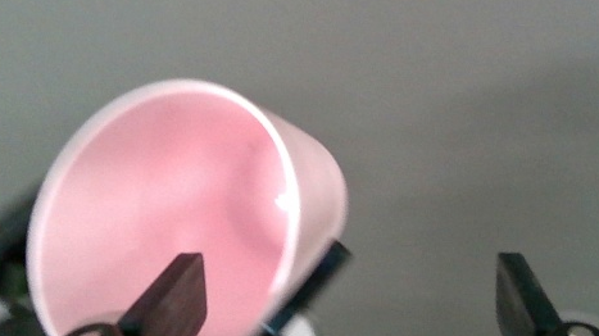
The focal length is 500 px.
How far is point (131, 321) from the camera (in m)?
0.115
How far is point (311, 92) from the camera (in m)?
0.513
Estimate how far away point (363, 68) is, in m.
0.500
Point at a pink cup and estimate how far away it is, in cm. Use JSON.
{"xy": [181, 167], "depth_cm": 22.8}
